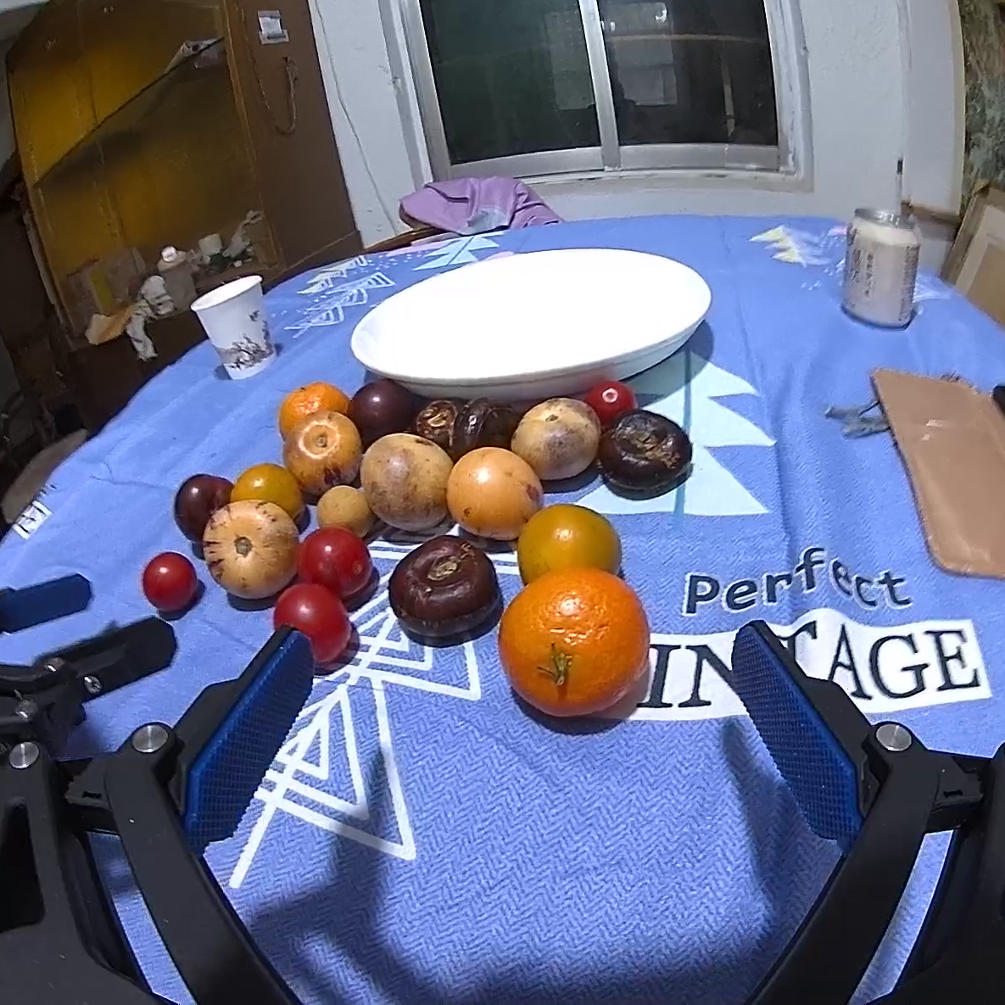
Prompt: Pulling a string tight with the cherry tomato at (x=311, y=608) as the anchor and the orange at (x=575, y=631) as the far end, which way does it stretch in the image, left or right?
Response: Right.

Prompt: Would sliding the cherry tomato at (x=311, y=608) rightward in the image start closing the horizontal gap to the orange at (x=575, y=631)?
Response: Yes.

